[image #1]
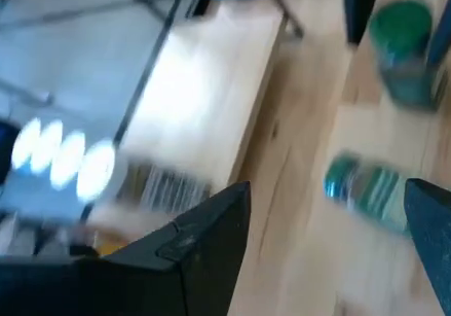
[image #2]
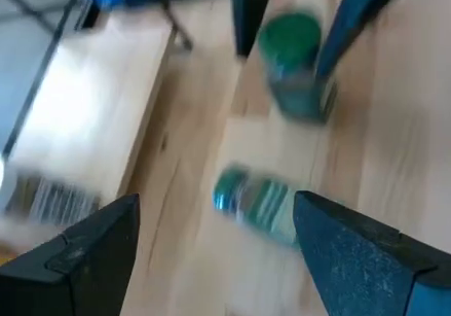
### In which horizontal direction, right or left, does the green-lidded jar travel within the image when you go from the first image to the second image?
left

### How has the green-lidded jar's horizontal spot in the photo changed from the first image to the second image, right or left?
left

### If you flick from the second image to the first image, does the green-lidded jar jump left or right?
right

